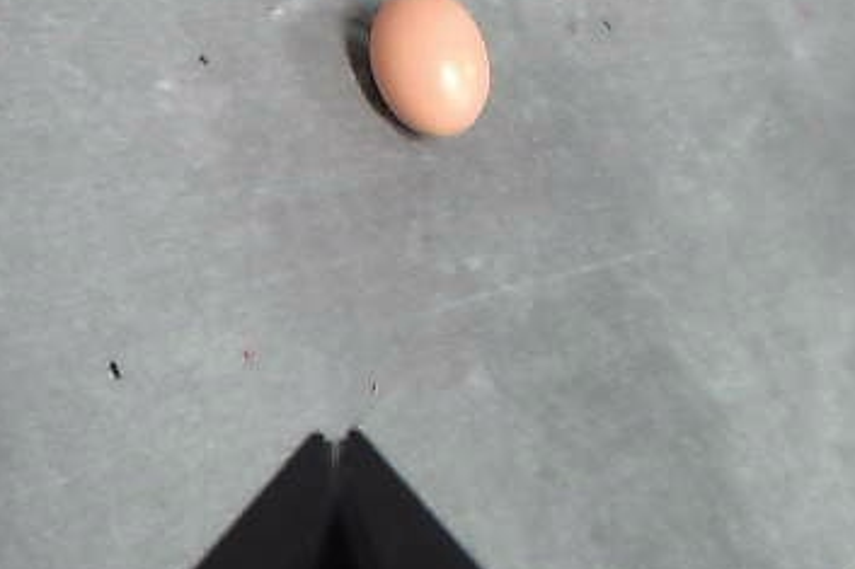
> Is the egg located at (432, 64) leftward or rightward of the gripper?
Right
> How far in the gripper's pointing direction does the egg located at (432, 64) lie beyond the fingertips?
Approximately 28.8 centimeters
